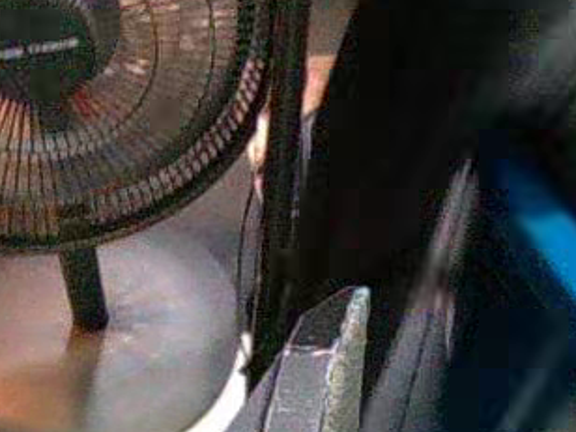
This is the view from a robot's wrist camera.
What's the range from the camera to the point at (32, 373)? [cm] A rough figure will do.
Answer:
~81 cm
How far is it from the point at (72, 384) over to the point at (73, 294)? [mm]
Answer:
~95 mm
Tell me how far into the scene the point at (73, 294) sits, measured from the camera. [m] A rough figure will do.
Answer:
~0.78 m
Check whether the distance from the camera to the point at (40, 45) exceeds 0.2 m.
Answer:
yes
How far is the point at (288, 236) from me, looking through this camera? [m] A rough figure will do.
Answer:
~0.48 m
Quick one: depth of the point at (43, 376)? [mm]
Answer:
~805 mm
